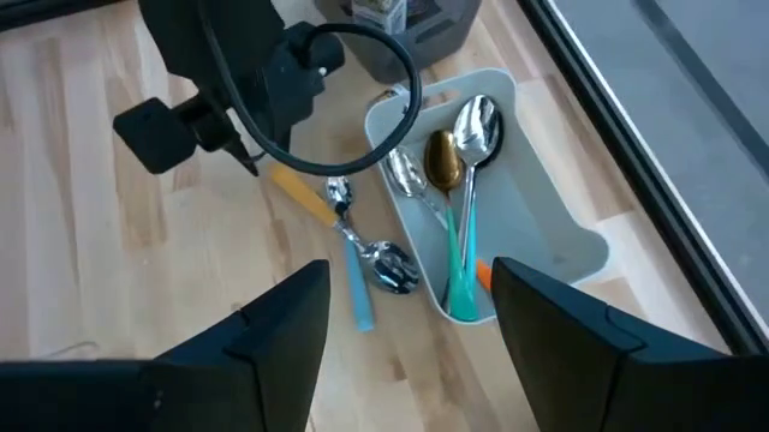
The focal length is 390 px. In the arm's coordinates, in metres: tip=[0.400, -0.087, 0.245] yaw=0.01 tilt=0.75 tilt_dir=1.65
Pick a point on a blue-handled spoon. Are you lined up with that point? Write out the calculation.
Blue-handled spoon: at (356, 270)
Spot straight below the gripper: (413, 344)
Offset right in the picture ≈ -0.050 m
Offset up in the picture ≈ 0.065 m
Picture right, in the arm's axes = (cos(yaw), sin(yaw)) = (cos(0.01), sin(0.01)) = (1.000, 0.010)
Picture up, in the arm's axes = (-sin(yaw), cos(yaw)) = (-0.010, 1.000)
Move = offset right × picture right + offset up × picture up = -0.050 × (1.000, 0.010) + 0.065 × (-0.010, 1.000) = (-0.051, 0.065) m
Goal = tip + move = (0.400, -0.087) + (-0.051, 0.065) = (0.349, -0.022) m
Distance to move = √((-0.051)² + 0.065²) = 0.083 m
Lined up (within 0.02 m)? 0.083 ≥ 0.02, so no
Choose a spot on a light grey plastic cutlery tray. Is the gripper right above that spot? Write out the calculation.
Light grey plastic cutlery tray: at (529, 228)
Spot straight below the gripper: (413, 344)
Offset right in the picture ≈ 0.112 m
Offset up in the picture ≈ 0.104 m
Picture right, in the arm's axes = (cos(yaw), sin(yaw)) = (cos(0.01), sin(0.01)) = (1.000, 0.010)
Picture up, in the arm's axes = (-sin(yaw), cos(yaw)) = (-0.010, 1.000)
Move = offset right × picture right + offset up × picture up = 0.112 × (1.000, 0.010) + 0.104 × (-0.010, 1.000) = (0.111, 0.105) m
Goal = tip + move = (0.400, -0.087) + (0.111, 0.105) = (0.511, 0.018) m
Distance to move = √(0.111² + 0.105²) = 0.153 m
Lined up (within 0.02 m)? 0.153 ≥ 0.02, so no
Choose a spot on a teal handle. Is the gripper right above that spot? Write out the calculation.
Teal handle: at (457, 257)
Spot straight below the gripper: (413, 344)
Offset right in the picture ≈ 0.037 m
Offset up in the picture ≈ 0.065 m
Picture right, in the arm's axes = (cos(yaw), sin(yaw)) = (cos(0.01), sin(0.01)) = (1.000, 0.010)
Picture up, in the arm's axes = (-sin(yaw), cos(yaw)) = (-0.010, 1.000)
Move = offset right × picture right + offset up × picture up = 0.037 × (1.000, 0.010) + 0.065 × (-0.010, 1.000) = (0.036, 0.065) m
Goal = tip + move = (0.400, -0.087) + (0.036, 0.065) = (0.436, -0.022) m
Distance to move = √(0.036² + 0.065²) = 0.074 m
Lined up (within 0.02 m)? 0.074 ≥ 0.02, so no
